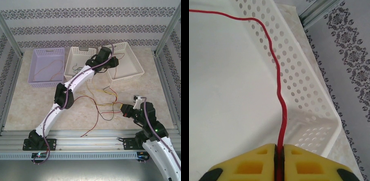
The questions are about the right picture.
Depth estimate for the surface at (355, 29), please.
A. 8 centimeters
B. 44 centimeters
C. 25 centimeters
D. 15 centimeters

B

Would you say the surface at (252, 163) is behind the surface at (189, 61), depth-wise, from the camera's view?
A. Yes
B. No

B

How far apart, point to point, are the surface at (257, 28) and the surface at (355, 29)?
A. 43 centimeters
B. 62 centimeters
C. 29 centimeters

C

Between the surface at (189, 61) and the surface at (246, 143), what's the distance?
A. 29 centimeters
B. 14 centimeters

B

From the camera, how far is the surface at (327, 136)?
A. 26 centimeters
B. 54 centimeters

A

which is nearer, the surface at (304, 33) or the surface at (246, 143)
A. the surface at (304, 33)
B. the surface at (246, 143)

B

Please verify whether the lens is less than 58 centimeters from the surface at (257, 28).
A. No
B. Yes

B

